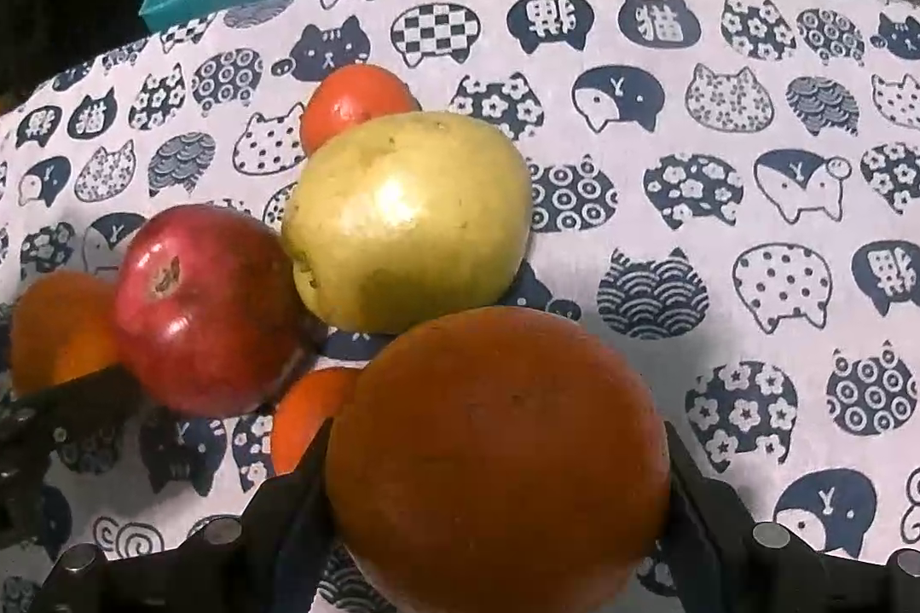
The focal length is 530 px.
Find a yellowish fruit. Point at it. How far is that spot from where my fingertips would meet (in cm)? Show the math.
Where the fingertips would meet: pixel (501, 442), depth ≈ 12.9 cm
Yellowish fruit: pixel (407, 216), depth ≈ 13.4 cm
Ahead = object depth - fingertip depth = 13.4 - 12.9 = 0.5 cm
Right of the fingertips ≈ -2.4 cm
Down from the fingertips ≈ -5.7 cm
Straight-line distance = sqrt(ahead^2 + right^2 + down^2) = sqrt(0.5^2 + (-2.4)^2 + (-5.7)^2) = 6.2 cm
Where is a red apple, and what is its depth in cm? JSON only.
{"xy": [209, 313], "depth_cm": 12.9}
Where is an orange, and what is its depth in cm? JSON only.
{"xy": [498, 463], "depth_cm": 7.7}
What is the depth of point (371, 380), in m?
0.09
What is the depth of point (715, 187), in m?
0.19
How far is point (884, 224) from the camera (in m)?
0.17
